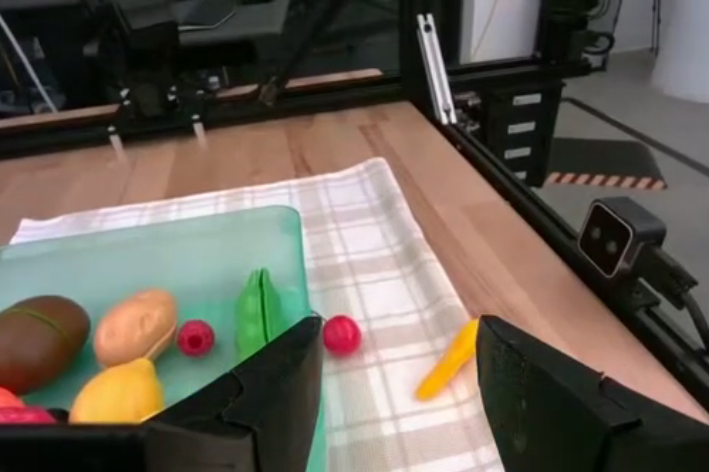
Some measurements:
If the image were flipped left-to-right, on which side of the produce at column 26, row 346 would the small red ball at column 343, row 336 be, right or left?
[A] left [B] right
[A] left
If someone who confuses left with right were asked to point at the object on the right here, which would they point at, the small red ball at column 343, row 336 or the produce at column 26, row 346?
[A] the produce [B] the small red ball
[A] the produce
